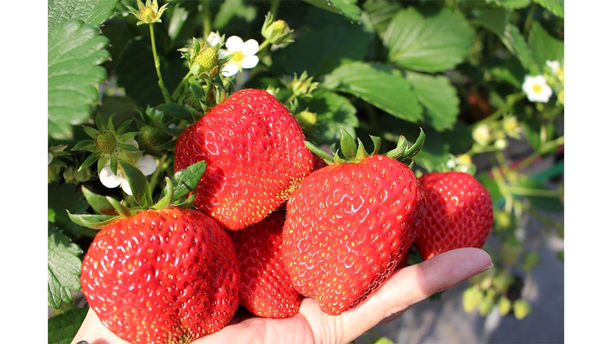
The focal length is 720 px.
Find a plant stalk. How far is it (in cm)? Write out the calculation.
Location: (157, 67)
Edges: (148, 24), (166, 102)
Size in the image = sqrt((166 - 148)**2 + (102 - 24)**2) = 80 px
Actual size ~ 2.9 cm
Depth = focal length * actual size / size in the image = 720 * 2.9 / 80 = 26.1 cm
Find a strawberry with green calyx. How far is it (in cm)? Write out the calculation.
Location: (352, 222)
Edges: (313, 297), (421, 132)
Size in the image = sqrt((421 - 313)**2 + (297 - 132)**2) = 197 px
Actual size ~ 6.8 cm
Depth = focal length * actual size / size in the image = 720 * 6.8 / 197 = 24.9 cm
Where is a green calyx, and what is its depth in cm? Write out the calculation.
Location: (141, 196)
Edges: (70, 218), (201, 177)
Size in the image = sqrt((201 - 70)**2 + (218 - 177)**2) = 137 px
Actual size ~ 4.5 cm
Depth = focal length * actual size / size in the image = 720 * 4.5 / 137 = 23.6 cm
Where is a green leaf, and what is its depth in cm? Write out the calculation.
Location: (72, 74)
Edges: (62, 138), (81, 22)
Size in the image = sqrt((81 - 62)**2 + (138 - 22)**2) = 118 px
Actual size ~ 3.7 cm
Depth = focal length * actual size / size in the image = 720 * 3.7 / 118 = 22.6 cm
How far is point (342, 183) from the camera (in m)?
0.245
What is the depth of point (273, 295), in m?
0.272
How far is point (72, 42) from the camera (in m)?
0.233
